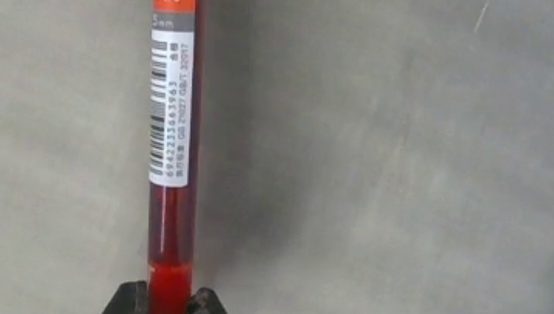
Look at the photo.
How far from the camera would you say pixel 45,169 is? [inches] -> ~6.0 in
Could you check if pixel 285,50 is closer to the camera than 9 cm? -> No
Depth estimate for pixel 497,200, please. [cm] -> ~15.5 cm
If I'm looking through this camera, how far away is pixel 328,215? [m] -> ~0.156 m
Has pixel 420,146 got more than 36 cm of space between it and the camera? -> No
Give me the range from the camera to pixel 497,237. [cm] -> ~15.8 cm
